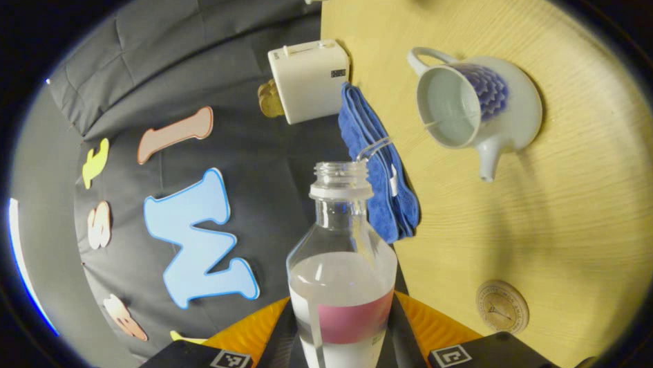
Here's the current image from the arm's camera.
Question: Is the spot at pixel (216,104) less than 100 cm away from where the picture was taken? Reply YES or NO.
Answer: YES.

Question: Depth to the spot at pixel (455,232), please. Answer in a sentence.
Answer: The spot at pixel (455,232) sits about 28.7 cm away.

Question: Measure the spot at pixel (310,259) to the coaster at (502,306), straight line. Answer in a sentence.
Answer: I get 29.6 cm.

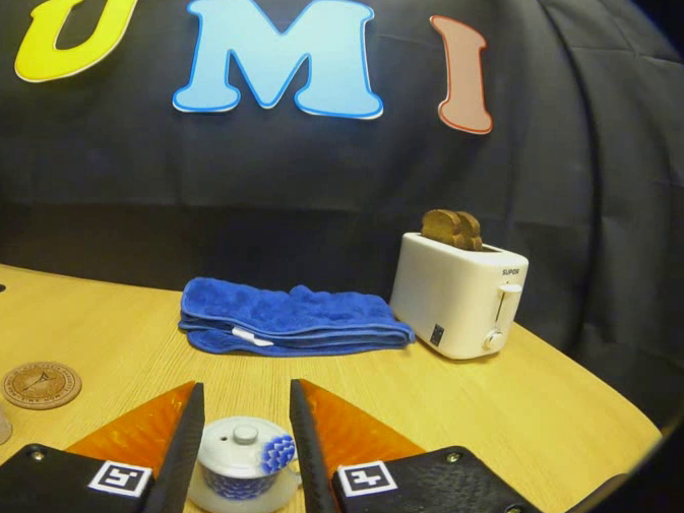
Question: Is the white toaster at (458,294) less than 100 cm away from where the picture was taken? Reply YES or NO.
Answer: YES.

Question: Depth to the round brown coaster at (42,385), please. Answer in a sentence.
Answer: The round brown coaster at (42,385) sits about 19.8 cm away.

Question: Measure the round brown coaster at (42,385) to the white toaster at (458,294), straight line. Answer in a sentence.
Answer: I get 52.2 cm.

